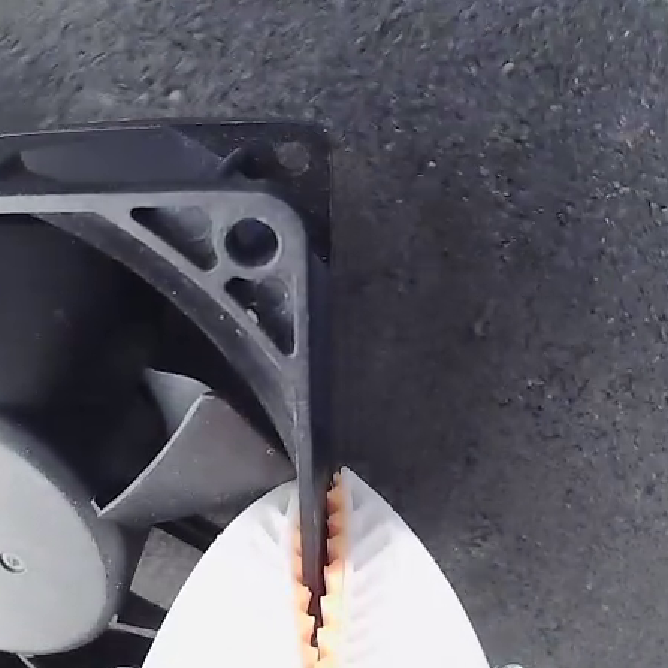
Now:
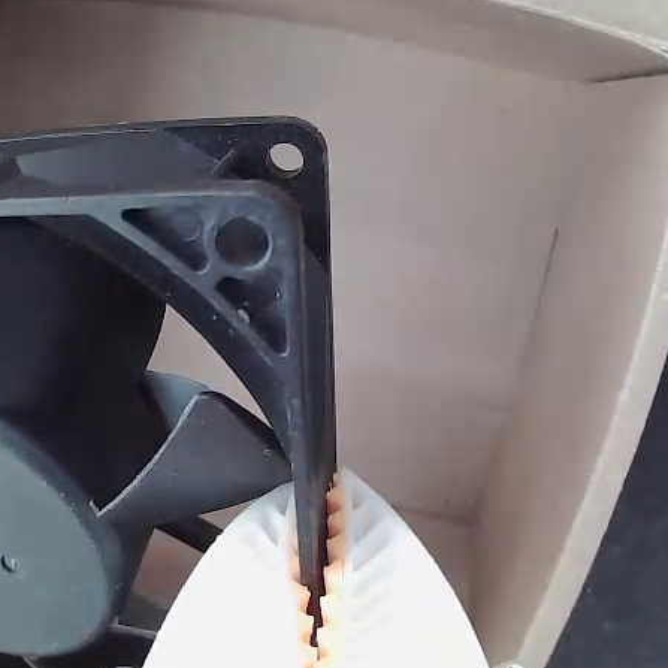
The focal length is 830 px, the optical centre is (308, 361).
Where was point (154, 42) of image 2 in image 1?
out of view
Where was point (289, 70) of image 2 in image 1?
out of view
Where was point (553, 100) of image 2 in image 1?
out of view
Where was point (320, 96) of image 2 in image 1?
out of view
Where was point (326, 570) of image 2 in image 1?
moved
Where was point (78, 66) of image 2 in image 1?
out of view
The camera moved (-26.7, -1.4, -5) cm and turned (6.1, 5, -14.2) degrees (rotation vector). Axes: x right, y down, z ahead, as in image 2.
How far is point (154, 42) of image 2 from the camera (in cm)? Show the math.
In image 1: out of view, so can't triangulate
Depth by eye ≈ 19.5 cm
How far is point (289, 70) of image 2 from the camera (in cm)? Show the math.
In image 1: out of view, so can't triangulate
Depth by eye ≈ 19.2 cm
